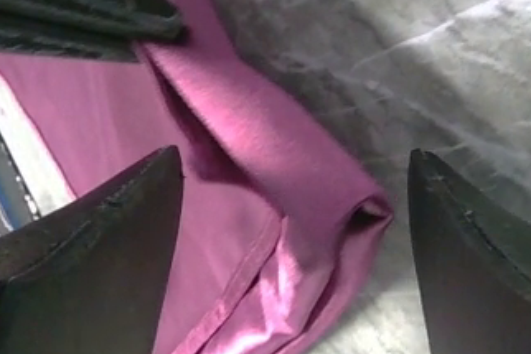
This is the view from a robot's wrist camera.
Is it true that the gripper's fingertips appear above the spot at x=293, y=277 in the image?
Yes.
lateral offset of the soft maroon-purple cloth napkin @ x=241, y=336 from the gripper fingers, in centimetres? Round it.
To be in line with the soft maroon-purple cloth napkin @ x=241, y=336, the fingertips should slide 2 cm to the left.
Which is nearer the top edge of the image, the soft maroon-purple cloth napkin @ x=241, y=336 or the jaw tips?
The jaw tips are nearer the top of the image than the soft maroon-purple cloth napkin @ x=241, y=336.
